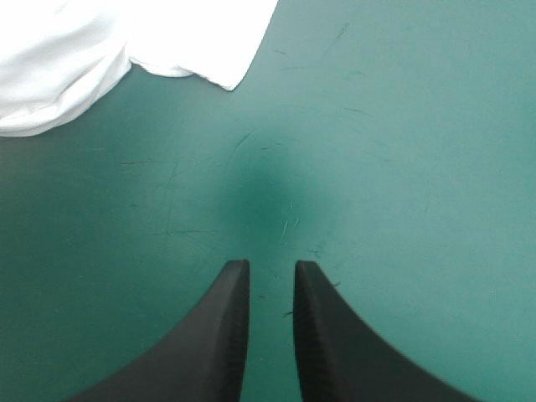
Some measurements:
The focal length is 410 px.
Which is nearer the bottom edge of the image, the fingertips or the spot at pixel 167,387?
the spot at pixel 167,387
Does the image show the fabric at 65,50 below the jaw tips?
no
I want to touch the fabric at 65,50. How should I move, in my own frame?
10.7 centimetres left, 6.0 centimetres up and 12.5 centimetres forward
